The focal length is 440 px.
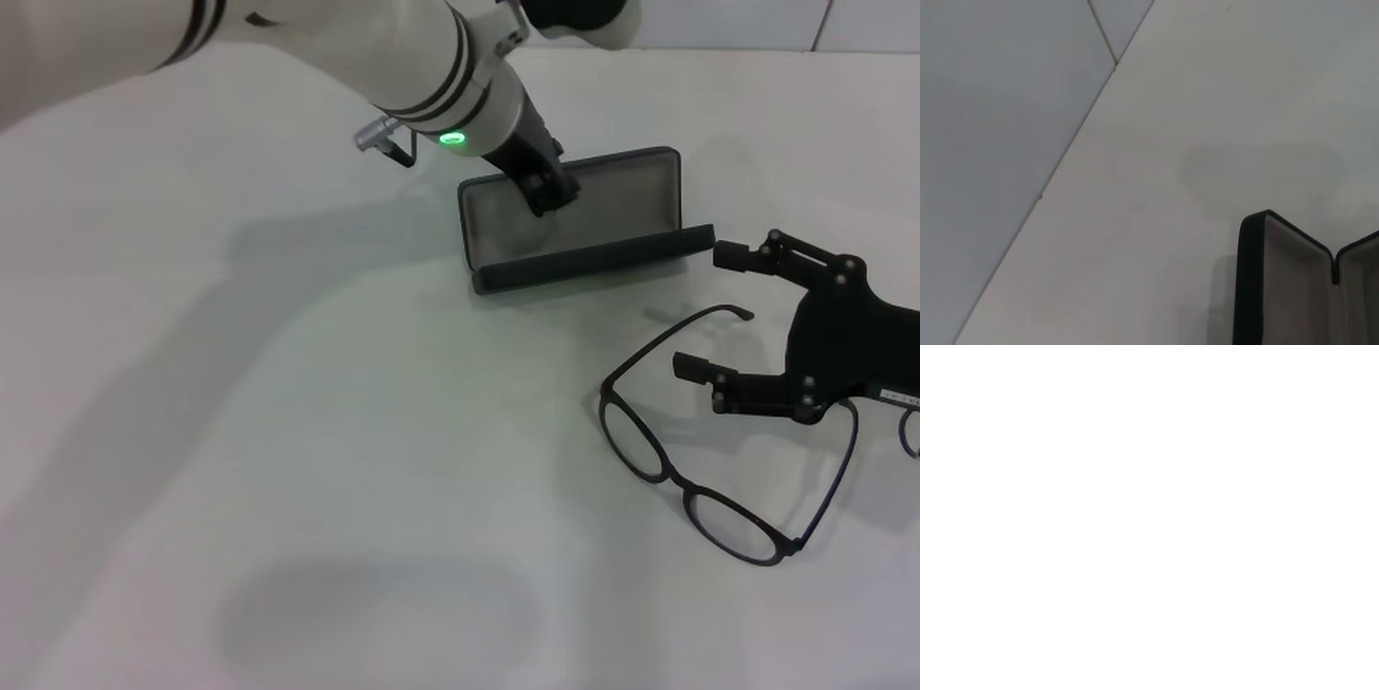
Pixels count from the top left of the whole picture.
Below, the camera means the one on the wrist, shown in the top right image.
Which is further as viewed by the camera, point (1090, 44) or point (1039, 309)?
point (1090, 44)

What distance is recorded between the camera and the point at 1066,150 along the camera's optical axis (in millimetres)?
353

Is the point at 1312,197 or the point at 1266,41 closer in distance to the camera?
the point at 1312,197

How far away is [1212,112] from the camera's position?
1.109ft

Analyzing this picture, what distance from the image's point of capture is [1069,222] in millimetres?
319

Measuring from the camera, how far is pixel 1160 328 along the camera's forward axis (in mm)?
260

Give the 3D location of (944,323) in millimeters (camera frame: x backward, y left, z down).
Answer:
(-280, 127, 95)

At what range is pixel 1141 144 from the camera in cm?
34.0

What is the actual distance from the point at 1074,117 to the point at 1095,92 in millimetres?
33

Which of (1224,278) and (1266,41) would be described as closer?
(1224,278)

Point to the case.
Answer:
(1293, 288)

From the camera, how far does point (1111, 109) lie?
36.9 cm

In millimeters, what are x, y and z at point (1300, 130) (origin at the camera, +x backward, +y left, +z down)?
(-307, -109, -30)

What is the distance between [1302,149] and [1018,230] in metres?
0.21

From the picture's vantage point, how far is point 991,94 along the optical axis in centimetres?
27.3

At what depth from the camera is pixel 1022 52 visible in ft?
0.95

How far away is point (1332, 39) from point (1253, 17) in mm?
72

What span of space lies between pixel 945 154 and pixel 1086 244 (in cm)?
10.9
